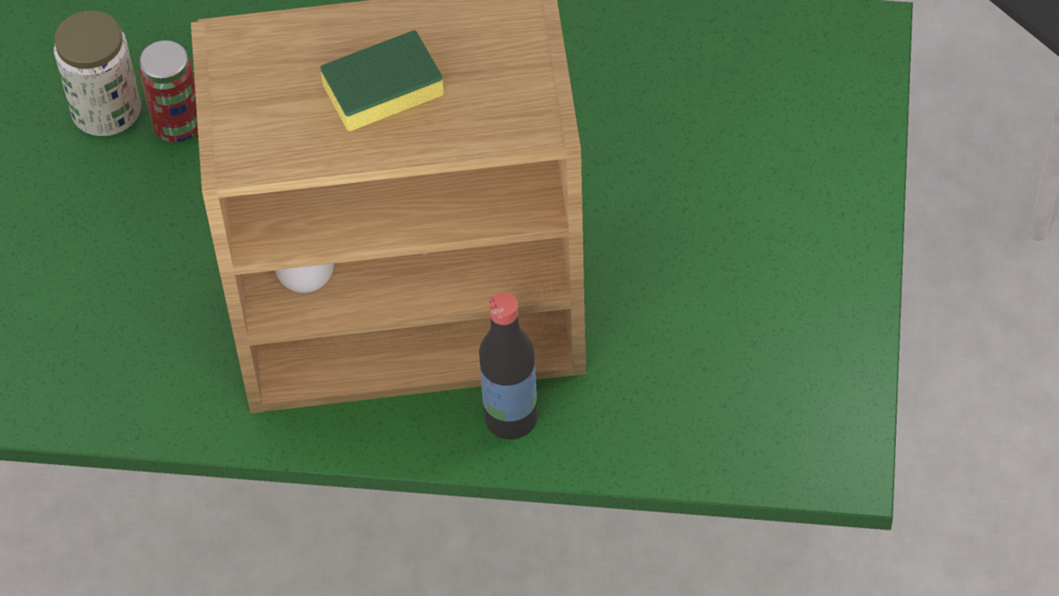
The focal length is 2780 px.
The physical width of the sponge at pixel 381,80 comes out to 8 centimeters.
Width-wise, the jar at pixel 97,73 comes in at 8 centimeters.
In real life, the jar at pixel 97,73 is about 16 centimeters long.
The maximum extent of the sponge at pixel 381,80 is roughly 11 centimeters.
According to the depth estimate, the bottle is 300 centimeters from the camera.
